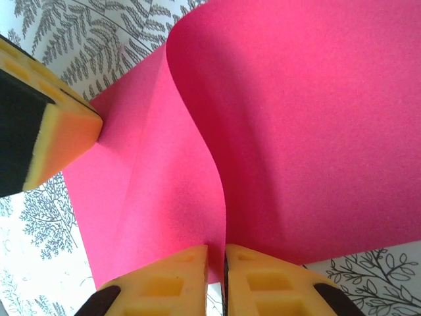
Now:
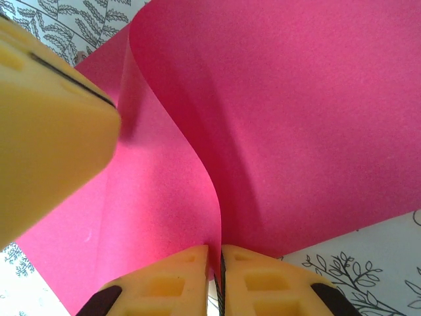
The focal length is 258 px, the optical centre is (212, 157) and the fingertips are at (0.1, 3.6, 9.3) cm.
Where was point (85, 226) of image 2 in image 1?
[112, 207]
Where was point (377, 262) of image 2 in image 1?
[412, 255]
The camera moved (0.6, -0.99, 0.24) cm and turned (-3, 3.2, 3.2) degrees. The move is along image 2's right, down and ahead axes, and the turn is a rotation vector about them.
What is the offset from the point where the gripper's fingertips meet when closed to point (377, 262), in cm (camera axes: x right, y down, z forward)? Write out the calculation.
Match in image 1: (412, 255)
Lens distortion: small
Corrected for the turn = (412, 255) rotated by (3, -3.2, -3.2) degrees = (391, 226)
Shift in y = 226 - 262 = -36 px
Pixels from centre = 226 - 157 = 69 px
Depth = (focal length * move down - pixels from centre * move ahead) / shift = (258 * (-0.99) - 69 * 0.24) / (-36) = (-255.42 - 16.56) / (-36) = -271.98 / (-36) = 7.6 cm
Right of the camera = (x - centre x) * depth / focal length = (377 - 212) * 7.6 / 258 = 4.9 cm
Down from the camera = (y - centre y) * depth / focal length = (262 - 157) * 7.6 / 258 = 3.1 cm
From the fingertips = (right, down, depth) - fingertips = (4.9, 3.1, 7.6) - (0.1, 3.6, 9.3) = (4.8, -0.5, -1.7) cm
If I closed now, would that point be between the fingertips? maybe
